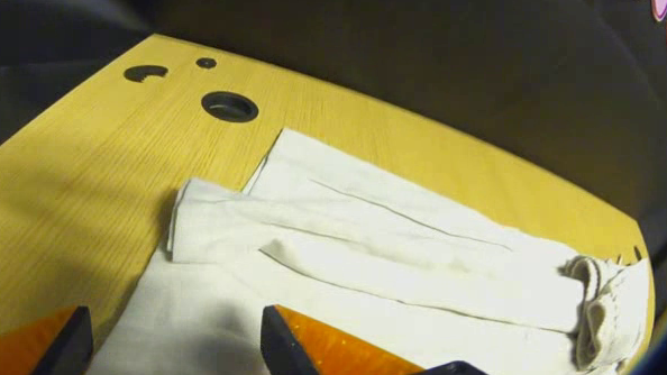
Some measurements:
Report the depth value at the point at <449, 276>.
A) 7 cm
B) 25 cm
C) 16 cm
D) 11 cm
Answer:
B)
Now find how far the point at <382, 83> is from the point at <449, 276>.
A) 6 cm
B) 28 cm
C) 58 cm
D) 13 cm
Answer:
B)
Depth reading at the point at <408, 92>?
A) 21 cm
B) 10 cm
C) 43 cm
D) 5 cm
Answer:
C)
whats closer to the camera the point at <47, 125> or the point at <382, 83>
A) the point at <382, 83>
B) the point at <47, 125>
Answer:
B)
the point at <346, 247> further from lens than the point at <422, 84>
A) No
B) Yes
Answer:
A)
